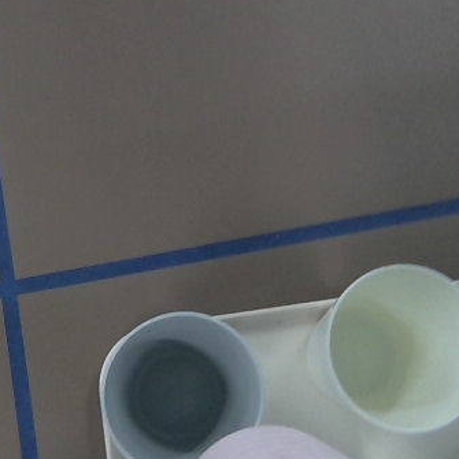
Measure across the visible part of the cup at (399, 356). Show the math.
Actual span ~ 8.6 cm
Opposite edges: (355, 411), (458, 285)
Span in the image = sqrt((458 - 355)**2 + (411 - 285)**2) = 163 px
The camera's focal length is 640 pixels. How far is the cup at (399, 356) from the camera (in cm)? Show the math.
Depth = focal length * actual span / span in the image = 640 * 8.6 / 163 = 33.8 cm
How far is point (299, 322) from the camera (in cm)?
36.2
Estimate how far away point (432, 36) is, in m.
0.39
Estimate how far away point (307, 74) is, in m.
0.39
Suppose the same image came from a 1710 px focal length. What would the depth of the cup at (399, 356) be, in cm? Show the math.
Depth = focal length * actual span / span in the image = 1710 * 8.6 / 163 = 90.2 cm
